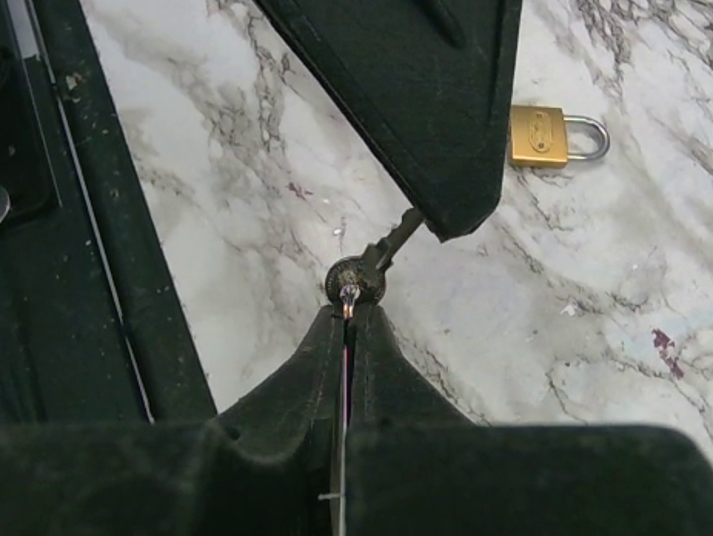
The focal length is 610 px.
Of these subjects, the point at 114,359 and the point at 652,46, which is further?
the point at 652,46

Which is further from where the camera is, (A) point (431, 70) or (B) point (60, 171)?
(B) point (60, 171)

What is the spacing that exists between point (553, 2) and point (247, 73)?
20.3 cm

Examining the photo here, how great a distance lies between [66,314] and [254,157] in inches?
4.87

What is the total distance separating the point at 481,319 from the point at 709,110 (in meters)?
0.20

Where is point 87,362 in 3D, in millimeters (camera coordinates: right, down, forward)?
(-126, 44, 289)

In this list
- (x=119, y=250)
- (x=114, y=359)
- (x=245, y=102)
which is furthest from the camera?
(x=245, y=102)

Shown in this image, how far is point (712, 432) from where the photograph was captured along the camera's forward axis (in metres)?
0.28

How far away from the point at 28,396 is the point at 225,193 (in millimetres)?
134

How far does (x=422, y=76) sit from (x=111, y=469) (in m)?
0.09

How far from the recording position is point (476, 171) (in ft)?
0.38

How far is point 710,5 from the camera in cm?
38.1

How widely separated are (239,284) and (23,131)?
0.15m

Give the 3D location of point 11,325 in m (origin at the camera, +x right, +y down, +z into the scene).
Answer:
(-0.165, 0.027, 0.295)

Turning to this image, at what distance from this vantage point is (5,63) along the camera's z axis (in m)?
0.34

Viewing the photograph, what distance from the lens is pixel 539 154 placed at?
0.32m

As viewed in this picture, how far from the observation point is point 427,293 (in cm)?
30.2

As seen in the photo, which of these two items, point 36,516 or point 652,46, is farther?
point 652,46

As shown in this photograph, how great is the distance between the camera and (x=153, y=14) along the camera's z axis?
37.4 centimetres

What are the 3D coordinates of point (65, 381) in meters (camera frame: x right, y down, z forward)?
(-0.134, 0.052, 0.286)

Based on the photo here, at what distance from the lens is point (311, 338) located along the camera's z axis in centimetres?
12.1

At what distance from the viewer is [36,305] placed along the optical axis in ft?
0.98

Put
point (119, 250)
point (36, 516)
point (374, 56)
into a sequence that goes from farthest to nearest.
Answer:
1. point (119, 250)
2. point (374, 56)
3. point (36, 516)
